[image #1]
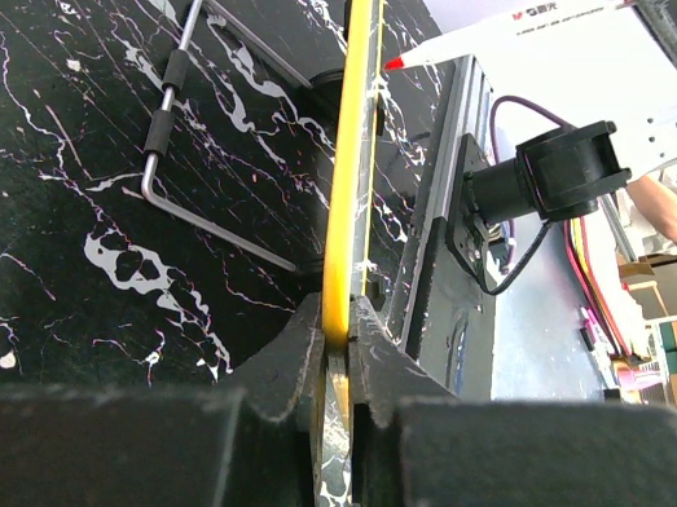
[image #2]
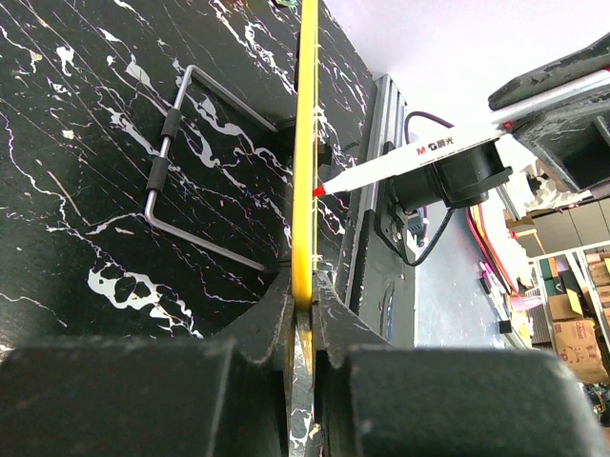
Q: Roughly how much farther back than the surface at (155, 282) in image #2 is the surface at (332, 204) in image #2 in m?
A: ~0.196 metres
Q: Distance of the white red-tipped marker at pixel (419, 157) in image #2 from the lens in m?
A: ~0.146 metres
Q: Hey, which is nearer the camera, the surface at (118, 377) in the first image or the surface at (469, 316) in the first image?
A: the surface at (118, 377) in the first image
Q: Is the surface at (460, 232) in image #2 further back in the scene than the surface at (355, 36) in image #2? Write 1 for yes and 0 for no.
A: 1
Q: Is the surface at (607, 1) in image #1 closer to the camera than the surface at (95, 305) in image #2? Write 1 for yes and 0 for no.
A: 1
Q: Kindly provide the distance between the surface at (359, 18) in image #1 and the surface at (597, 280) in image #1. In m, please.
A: ~0.847 metres
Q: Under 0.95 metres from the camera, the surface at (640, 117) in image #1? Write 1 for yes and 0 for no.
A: 1
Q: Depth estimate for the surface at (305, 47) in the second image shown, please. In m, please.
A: ~0.148 metres
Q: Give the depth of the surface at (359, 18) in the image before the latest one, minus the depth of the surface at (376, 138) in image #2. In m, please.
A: -0.447 metres
